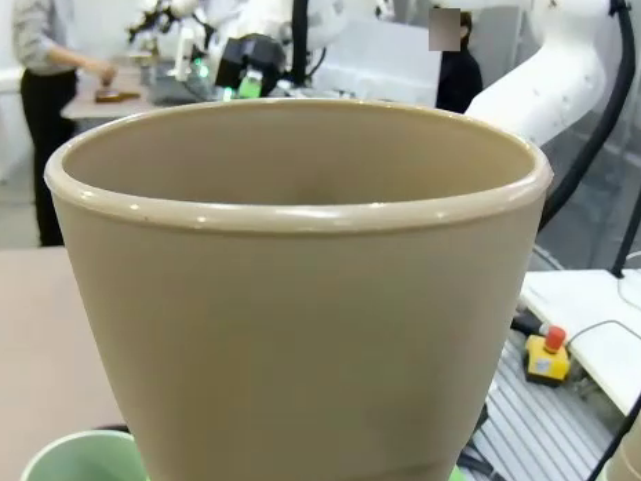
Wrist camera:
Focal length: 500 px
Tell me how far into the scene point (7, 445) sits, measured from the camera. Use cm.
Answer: 39.5 centimetres
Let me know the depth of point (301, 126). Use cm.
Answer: 11.6 centimetres
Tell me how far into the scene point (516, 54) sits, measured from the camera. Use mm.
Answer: 3412 millimetres
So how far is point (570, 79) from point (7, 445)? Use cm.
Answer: 79.0 centimetres
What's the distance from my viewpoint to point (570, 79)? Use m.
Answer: 0.596 metres
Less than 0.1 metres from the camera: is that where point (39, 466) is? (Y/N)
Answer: N
